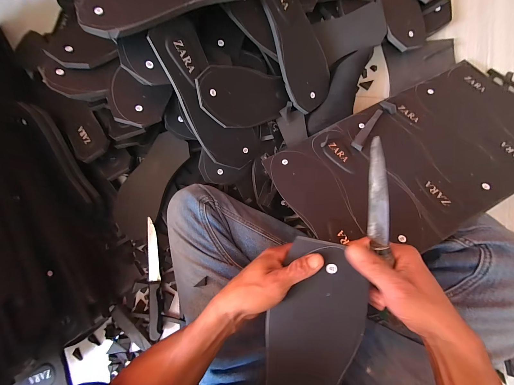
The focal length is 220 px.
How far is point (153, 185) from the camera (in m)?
0.481
